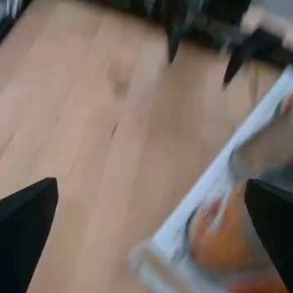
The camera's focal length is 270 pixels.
Seen from the wrist camera, the rack @ (x=212, y=187) is offset from the fingertips by 7 centimetres right.
Along the gripper's pointing direction, the rack @ (x=212, y=187) lies ahead of the fingertips by 13 centimetres.
